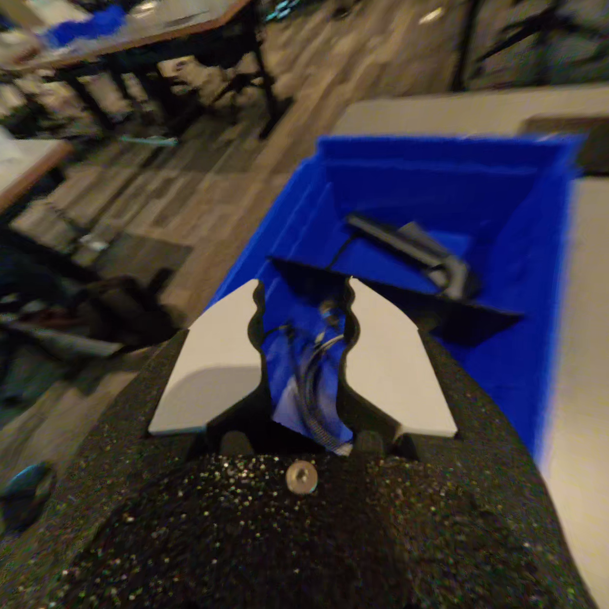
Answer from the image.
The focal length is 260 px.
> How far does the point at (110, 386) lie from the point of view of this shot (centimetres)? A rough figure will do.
129 centimetres, roughly.
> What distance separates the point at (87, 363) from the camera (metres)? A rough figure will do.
It's 1.39 metres away.
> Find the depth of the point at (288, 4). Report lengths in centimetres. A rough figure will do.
The camera is 322 centimetres from the point at (288, 4).
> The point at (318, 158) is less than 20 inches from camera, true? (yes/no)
yes
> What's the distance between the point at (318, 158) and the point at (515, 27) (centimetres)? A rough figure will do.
It comes to 250 centimetres.
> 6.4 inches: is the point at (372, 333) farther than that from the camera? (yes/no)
no
